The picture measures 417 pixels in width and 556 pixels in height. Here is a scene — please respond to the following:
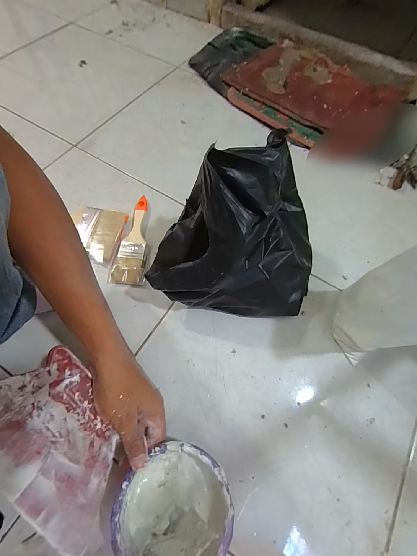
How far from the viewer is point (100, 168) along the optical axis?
0.556 meters

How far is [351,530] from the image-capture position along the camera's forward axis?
1.056 ft

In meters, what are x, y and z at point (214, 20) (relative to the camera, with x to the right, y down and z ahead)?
(0.018, -0.789, 0.789)

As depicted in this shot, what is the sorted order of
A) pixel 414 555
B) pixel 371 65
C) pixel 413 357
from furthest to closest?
pixel 371 65
pixel 413 357
pixel 414 555

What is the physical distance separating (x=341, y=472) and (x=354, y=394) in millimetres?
104

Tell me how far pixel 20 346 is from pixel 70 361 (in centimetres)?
18.4

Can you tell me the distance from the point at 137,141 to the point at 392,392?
0.687 meters

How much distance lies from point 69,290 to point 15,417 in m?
0.125

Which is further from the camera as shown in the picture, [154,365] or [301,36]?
[301,36]

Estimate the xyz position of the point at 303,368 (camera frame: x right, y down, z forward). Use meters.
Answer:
(0.146, 0.140, 0.399)

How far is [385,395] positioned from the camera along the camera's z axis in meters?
0.391

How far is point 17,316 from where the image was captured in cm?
37.5

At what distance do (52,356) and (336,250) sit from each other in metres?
0.483

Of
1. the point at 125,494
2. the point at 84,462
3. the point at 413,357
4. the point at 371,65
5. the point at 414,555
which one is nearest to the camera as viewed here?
the point at 84,462

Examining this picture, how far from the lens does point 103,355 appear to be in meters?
0.289

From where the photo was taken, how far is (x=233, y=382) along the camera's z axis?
15.21 inches

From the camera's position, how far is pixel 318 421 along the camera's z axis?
0.370 m

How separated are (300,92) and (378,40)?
68.1 cm

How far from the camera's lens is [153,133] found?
1.982 feet

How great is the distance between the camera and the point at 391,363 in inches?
16.06

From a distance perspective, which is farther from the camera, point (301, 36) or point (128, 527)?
point (301, 36)

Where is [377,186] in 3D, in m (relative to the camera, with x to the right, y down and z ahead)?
(0.370, -0.202, 0.567)

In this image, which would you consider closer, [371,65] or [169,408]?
[169,408]
